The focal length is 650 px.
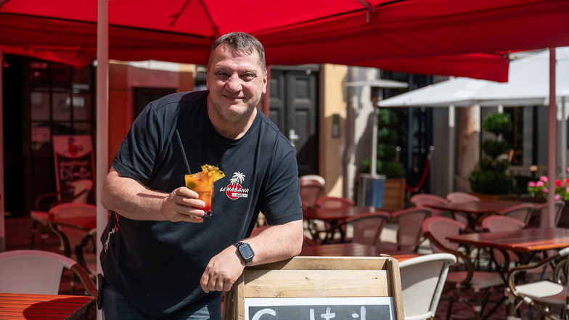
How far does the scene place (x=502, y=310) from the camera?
6.54 m

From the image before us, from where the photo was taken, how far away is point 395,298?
8.25ft

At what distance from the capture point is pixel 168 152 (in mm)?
2447

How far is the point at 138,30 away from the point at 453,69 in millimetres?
3084

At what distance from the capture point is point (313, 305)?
2.46 metres

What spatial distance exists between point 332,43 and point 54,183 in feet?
21.5

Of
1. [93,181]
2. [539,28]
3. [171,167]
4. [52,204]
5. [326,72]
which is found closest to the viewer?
[171,167]

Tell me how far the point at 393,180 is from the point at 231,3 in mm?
8783

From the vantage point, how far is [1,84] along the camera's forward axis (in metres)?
6.10

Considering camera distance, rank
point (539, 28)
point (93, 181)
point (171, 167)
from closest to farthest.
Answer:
point (171, 167) → point (539, 28) → point (93, 181)

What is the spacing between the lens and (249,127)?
252cm

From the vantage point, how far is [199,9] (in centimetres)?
519

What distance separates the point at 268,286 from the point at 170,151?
625 millimetres

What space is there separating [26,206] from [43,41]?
18.9ft

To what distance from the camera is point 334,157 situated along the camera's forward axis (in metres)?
12.9

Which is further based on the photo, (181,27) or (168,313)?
(181,27)

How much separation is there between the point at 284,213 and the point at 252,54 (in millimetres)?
613

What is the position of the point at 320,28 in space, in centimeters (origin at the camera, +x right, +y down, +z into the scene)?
(27, -97, 482)

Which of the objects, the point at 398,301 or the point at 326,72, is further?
the point at 326,72

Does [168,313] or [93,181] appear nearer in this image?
[168,313]

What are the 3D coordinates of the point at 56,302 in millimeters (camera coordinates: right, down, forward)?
(-987, 615, 2820)

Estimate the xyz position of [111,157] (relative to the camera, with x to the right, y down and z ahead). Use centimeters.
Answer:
(-263, -3, 993)

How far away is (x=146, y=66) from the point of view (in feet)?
33.9
